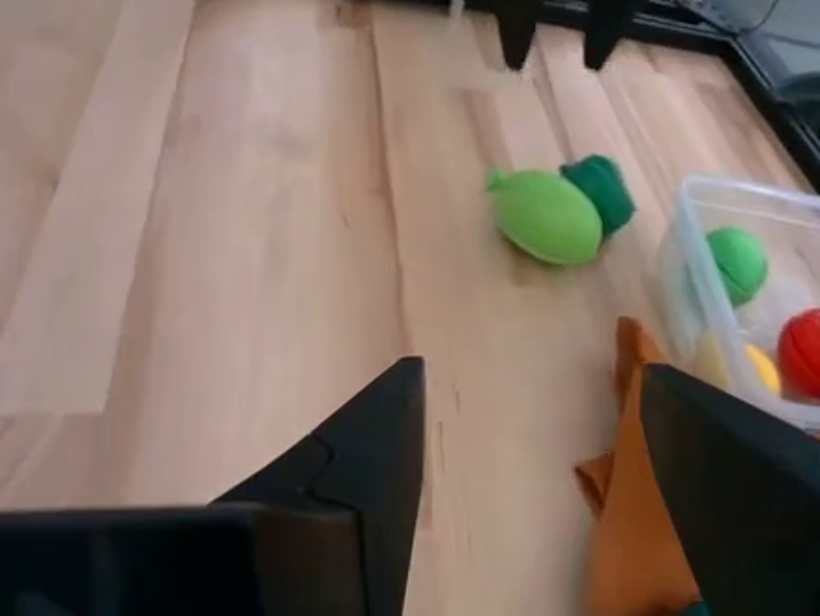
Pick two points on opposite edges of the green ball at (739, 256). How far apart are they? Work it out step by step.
True size ≈ 4.5 cm
Edge pixels: (728, 227), (754, 295)
Size in the image = √((754 − 728)² + (295 − 227)²) = 73 px
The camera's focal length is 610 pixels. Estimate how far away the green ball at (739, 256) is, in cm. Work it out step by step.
Depth = focal length × true size / size in the image = 610 × 4.5 / 73 = 37.6 cm
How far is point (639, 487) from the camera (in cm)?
27.4
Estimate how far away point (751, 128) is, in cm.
58.4
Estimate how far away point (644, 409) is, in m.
0.105
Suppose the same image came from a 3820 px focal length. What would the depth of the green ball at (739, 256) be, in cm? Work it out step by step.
Depth = focal length × true size / size in the image = 3820 × 4.5 / 73 = 235.5 cm
